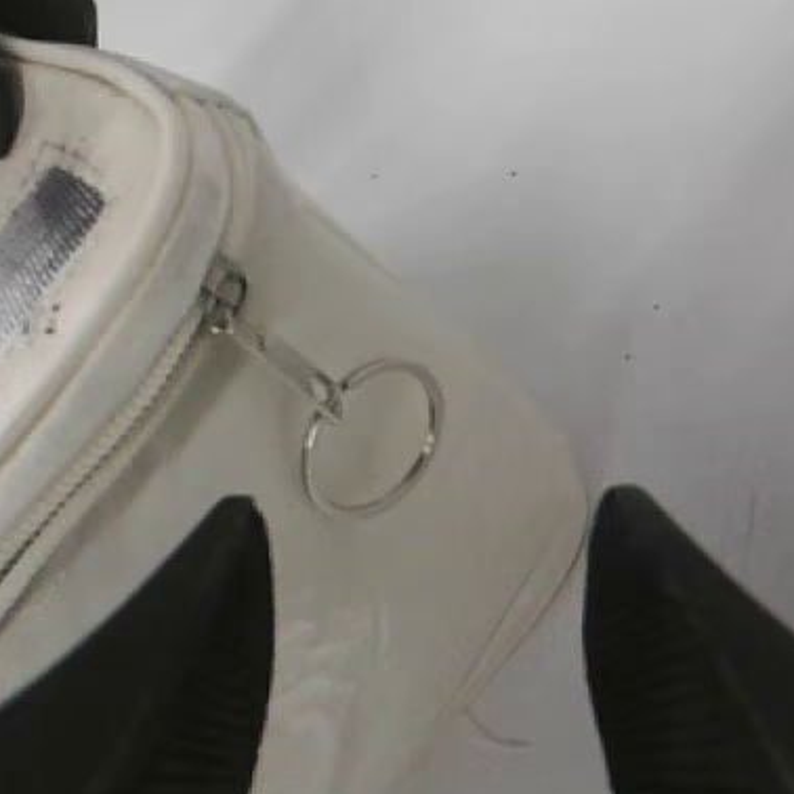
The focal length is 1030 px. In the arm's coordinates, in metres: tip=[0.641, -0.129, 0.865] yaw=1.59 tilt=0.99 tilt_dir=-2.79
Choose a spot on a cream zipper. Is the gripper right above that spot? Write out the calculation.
Cream zipper: at (78, 475)
Going straight down, the gripper lands at: (696, 729)
Gap right in the picture: about -0.040 m
Gap up in the picture: about 0.016 m
Picture right, in the arm's axes = (cos(yaw), sin(yaw)) = (cos(1.59), sin(1.59)) = (-0.019, 1.000)
Picture up, in the arm's axes = (-sin(yaw), cos(yaw)) = (-1.000, -0.019)
Move = gap right * picture right + gap up * picture up = -0.040 * (-0.019, 1.000) + 0.016 * (-1.000, -0.019) = (-0.015, -0.040) m
Goal = tip + move = (0.641, -0.129) + (-0.015, -0.040) = (0.626, -0.169) m
Length of the move = sqrt((-0.015)^2 + (-0.040)^2) = 0.043 m
Lined up (within 0.02 m)? 0.043 >= 0.02, so no
